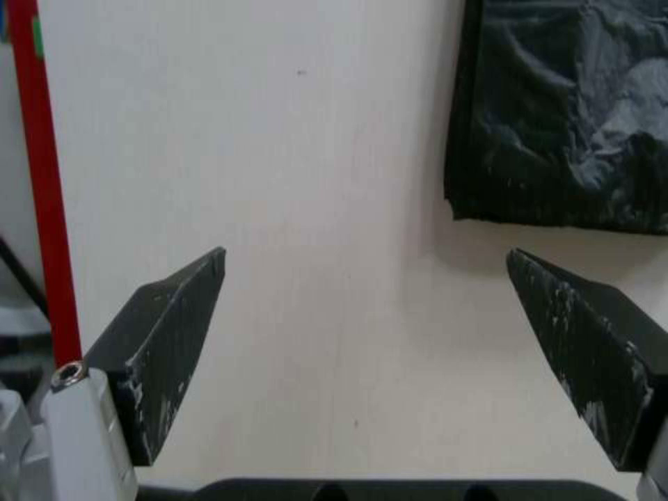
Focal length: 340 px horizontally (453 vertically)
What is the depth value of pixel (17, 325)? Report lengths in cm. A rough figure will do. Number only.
80
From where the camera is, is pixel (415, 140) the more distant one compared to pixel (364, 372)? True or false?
False.
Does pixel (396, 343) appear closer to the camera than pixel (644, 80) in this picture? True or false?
False.
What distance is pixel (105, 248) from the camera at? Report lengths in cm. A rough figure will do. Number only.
42
